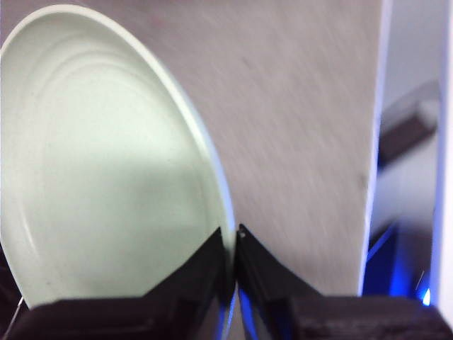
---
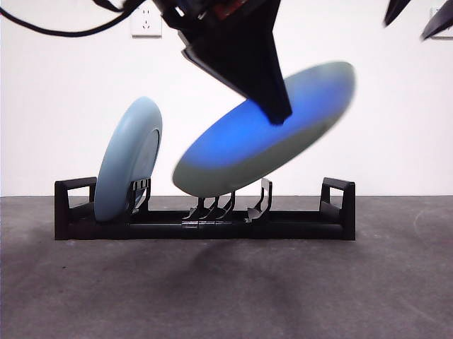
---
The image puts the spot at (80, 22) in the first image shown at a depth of 138mm.
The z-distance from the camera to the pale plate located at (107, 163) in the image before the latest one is 171mm.
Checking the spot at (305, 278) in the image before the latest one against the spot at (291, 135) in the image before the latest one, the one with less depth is the spot at (305, 278) in the image before the latest one.
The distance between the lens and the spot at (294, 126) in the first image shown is 293mm.
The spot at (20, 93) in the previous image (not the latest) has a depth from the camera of 186mm.
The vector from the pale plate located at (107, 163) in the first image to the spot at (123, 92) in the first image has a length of 42mm.
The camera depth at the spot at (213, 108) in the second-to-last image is 320mm.
